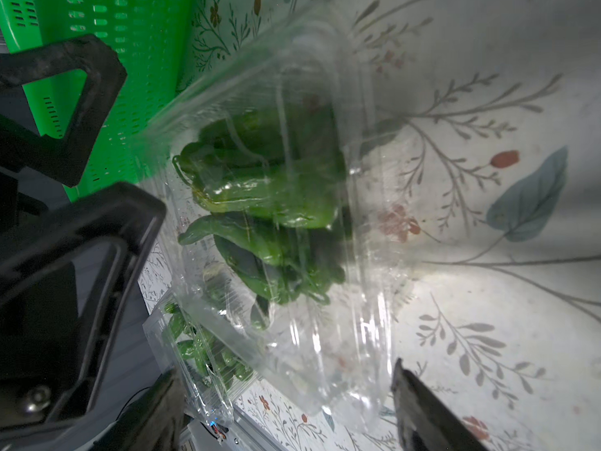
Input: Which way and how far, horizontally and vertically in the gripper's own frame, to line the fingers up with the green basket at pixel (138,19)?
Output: Left 10.6cm and up 12.3cm.
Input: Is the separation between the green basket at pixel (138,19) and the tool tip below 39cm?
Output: Yep.
